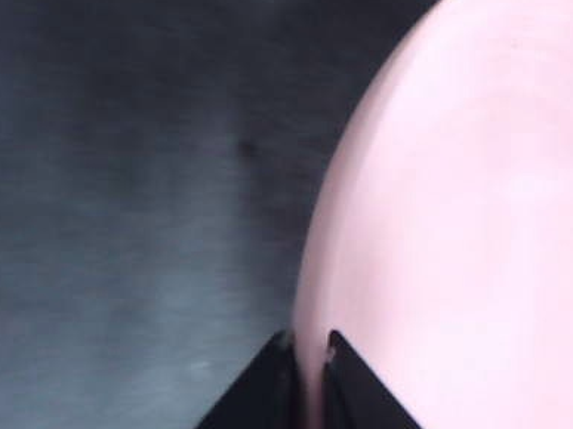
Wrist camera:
closer one? point (356, 159) / point (105, 409)
point (356, 159)
How far back from the lens is point (369, 11) (millimeters)? Leave out the unit.
242
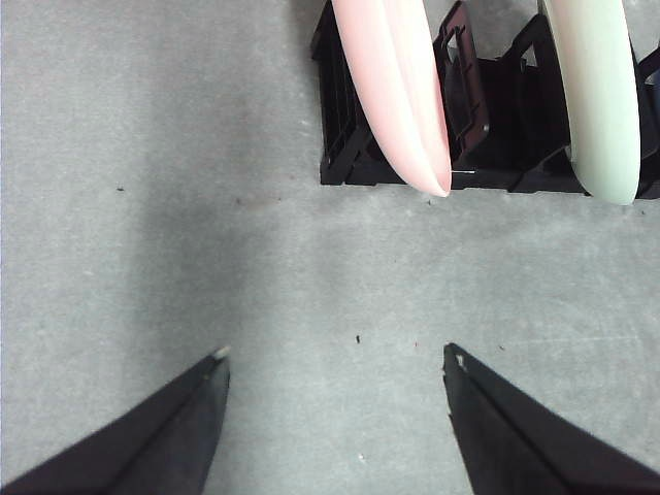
How far back from the lens is point (110, 19) (millimeters)? Leave out the unit.
330
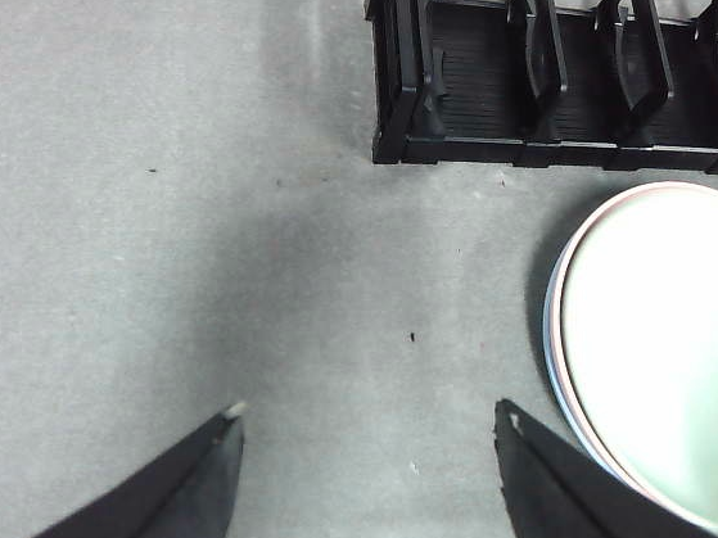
How far back from the lens is point (224, 117) (millimeters)? Leave out the unit.
363
